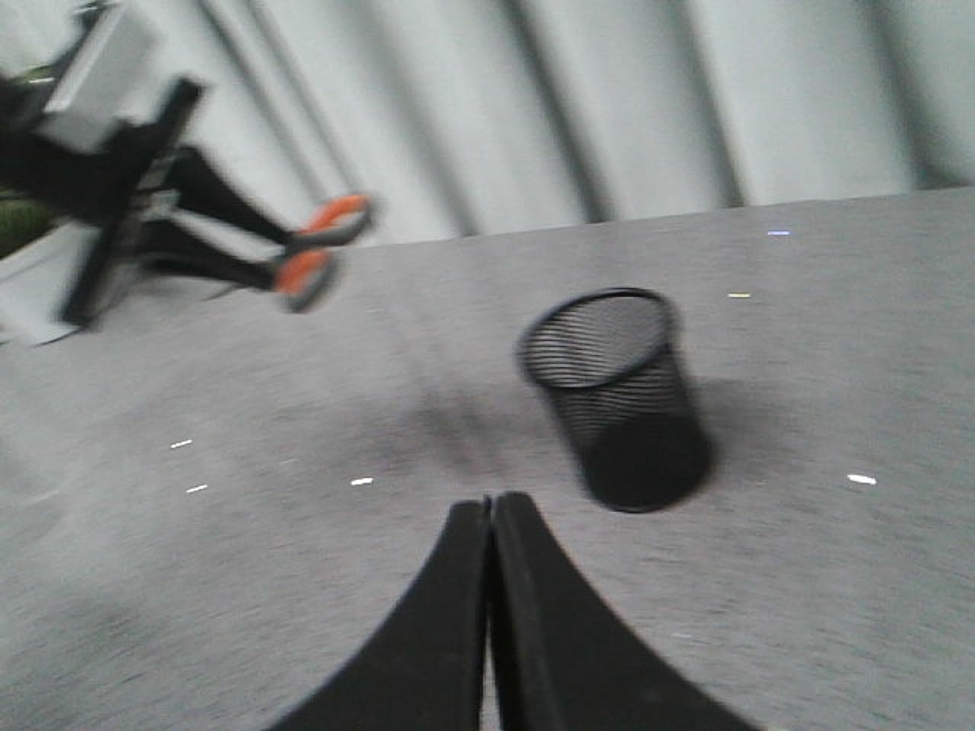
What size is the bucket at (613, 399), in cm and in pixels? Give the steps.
Physical size ≈ 12.4 cm
Edges: (577, 299), (678, 501)
Apparent size = √((678 - 577)² + (501 - 299)²) = 226 px
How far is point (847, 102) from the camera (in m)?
0.564
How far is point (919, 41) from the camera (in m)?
0.549
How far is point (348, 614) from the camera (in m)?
0.425
